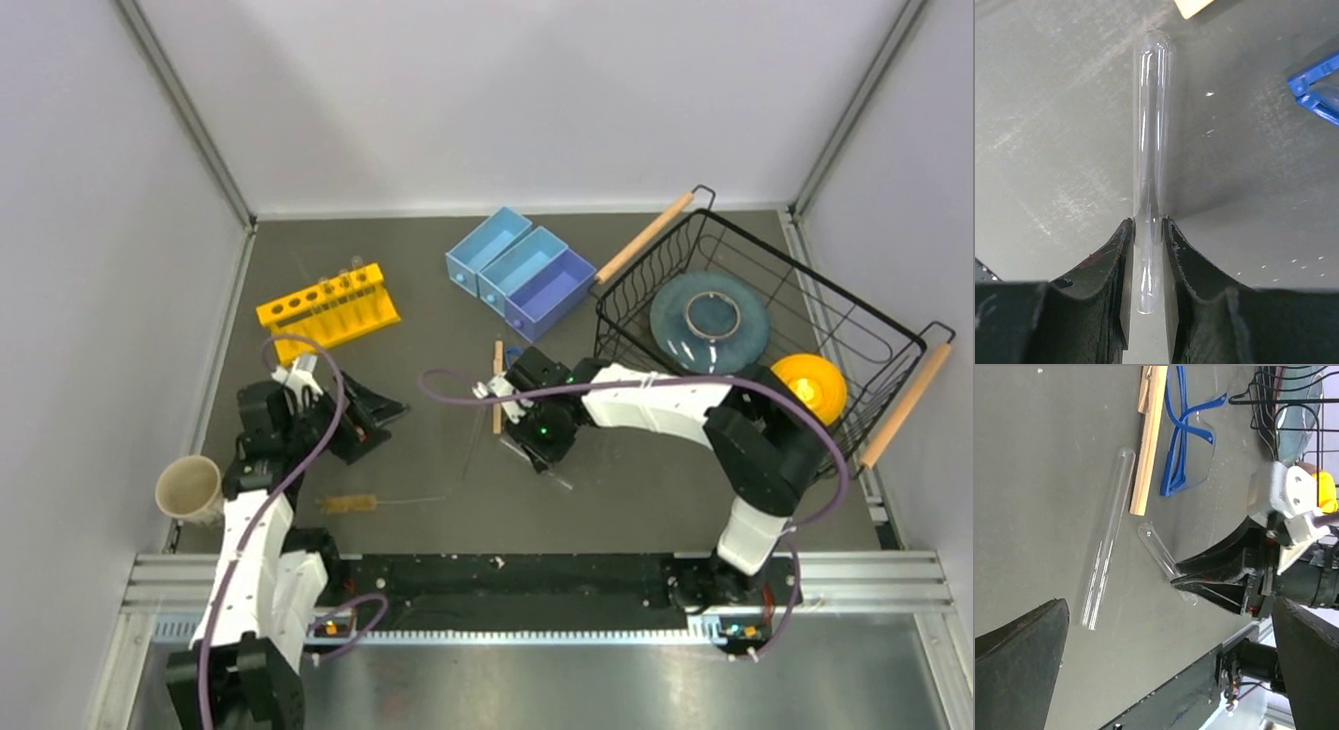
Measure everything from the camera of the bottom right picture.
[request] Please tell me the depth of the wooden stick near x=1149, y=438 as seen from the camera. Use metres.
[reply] 0.31
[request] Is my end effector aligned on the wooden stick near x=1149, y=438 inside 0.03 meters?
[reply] No
